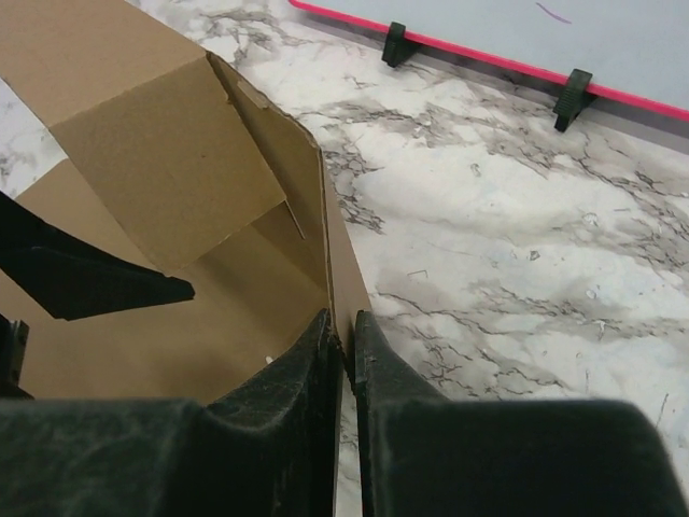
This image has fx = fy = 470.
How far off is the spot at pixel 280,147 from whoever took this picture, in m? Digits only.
0.16
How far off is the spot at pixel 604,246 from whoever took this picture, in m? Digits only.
0.29
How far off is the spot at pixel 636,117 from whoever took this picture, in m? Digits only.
0.32
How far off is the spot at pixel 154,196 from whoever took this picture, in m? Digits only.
0.16
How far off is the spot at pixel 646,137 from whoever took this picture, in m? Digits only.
0.31
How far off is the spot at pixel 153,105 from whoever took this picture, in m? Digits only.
0.15
